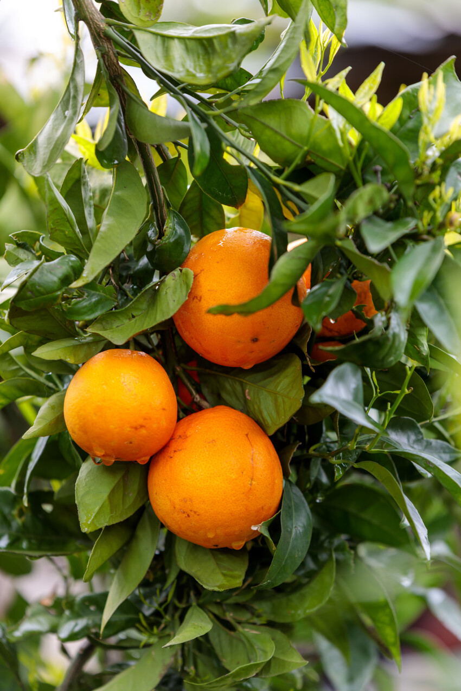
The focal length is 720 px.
<question>Straight-line distance, the ripe orange at (235, 284) to the green leaf at (56, 124)? Tell me briefly.</question>
<answer>About 5 in, straight-line.</answer>
<question>Find the depth of the glossy dark green leaf at (197, 48). Answer in a sentence.</question>
<answer>I'd say 15 in.</answer>
<question>How far apart are the orange fruit at (216, 479) and the glossy dark green leaf at (197, 48) in real space, point to point? Tell me briefly.</question>
<answer>Somewhere around 9 in.</answer>
<question>What's the depth of the ripe orange at (235, 284) in this frame? Answer in a sentence.</question>
<answer>The camera is 16 in from the ripe orange at (235, 284).</answer>
<question>how far pixel (456, 295) from pixel (176, 295)
Answer in a sentence.</question>
<answer>I get 6 in.</answer>
<question>Tell me the distance from the viewpoint to the orange fruit at (216, 479). Answer in a sentence.</question>
<answer>It's about 16 in away.</answer>
